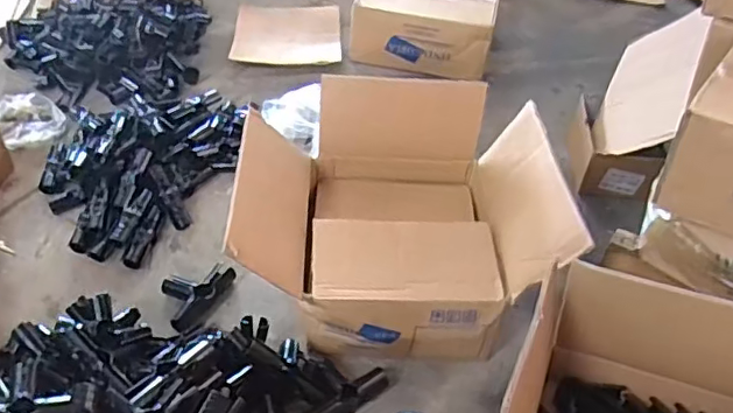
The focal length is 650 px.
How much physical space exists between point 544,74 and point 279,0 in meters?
0.75

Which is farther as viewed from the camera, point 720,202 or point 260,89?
point 260,89

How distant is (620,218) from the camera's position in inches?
50.57

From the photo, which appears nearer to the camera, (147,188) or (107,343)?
(107,343)

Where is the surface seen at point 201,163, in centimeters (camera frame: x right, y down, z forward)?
(-31.8, -8.0, 123.6)

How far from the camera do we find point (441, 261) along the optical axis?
0.94m

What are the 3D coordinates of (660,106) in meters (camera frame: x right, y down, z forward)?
(0.550, -0.184, 1.272)

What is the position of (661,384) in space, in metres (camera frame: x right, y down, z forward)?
(0.366, 0.223, 0.815)

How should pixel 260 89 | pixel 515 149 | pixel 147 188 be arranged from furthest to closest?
pixel 260 89
pixel 147 188
pixel 515 149

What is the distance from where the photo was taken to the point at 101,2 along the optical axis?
1.60m

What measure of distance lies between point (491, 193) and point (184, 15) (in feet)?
3.32

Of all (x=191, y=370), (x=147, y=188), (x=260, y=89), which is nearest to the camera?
(x=191, y=370)

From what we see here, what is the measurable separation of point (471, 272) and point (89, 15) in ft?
3.69

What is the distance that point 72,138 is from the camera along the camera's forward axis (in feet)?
4.12

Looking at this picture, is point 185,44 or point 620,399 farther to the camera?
point 185,44

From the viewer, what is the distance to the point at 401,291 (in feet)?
2.99

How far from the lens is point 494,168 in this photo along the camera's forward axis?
3.532 ft

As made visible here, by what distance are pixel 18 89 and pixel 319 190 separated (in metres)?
0.76

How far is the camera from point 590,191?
1309 mm

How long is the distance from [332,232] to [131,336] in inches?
12.79

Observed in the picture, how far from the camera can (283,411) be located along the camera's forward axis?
2.735ft

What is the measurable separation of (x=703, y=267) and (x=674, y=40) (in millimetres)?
600

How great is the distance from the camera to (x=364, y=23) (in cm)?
160.7
